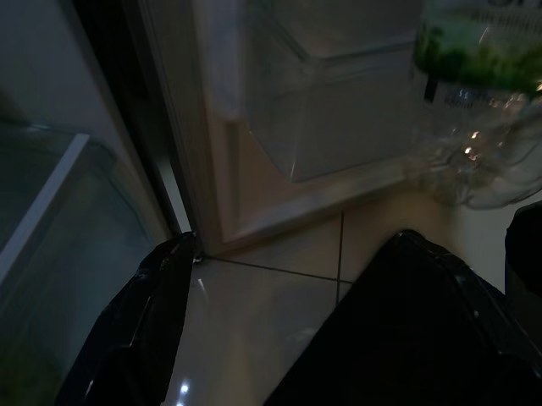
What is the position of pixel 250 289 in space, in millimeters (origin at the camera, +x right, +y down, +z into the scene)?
(-36, 140, 546)

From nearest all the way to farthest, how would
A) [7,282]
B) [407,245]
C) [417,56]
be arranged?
[407,245], [417,56], [7,282]

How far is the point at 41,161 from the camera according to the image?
0.938ft

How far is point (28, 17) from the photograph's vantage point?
213 millimetres

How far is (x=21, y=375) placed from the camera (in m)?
0.28

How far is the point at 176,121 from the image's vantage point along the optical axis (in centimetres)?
27.8

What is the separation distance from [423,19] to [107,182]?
30.8cm

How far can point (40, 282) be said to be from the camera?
0.864 ft

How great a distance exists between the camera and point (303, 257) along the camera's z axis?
1.905 ft

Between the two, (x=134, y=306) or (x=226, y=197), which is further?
(x=226, y=197)

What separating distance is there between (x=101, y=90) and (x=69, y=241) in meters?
0.14

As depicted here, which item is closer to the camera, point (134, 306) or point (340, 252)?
point (134, 306)

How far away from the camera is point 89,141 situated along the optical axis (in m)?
0.29

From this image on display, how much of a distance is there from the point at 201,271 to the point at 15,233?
341 mm

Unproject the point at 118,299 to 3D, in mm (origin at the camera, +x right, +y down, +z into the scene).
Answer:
(-35, 22, 76)

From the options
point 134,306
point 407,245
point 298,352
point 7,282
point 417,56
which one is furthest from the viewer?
point 298,352

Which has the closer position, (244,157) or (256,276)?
(244,157)

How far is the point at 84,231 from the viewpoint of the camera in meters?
0.32

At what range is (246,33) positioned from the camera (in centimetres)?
20.7

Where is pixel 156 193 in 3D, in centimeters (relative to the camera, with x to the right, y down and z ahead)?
(-14.0, -1.2, 40.7)

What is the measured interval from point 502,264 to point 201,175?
546 millimetres

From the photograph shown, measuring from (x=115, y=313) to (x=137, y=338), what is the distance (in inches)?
0.39

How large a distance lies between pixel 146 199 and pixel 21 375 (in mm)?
199
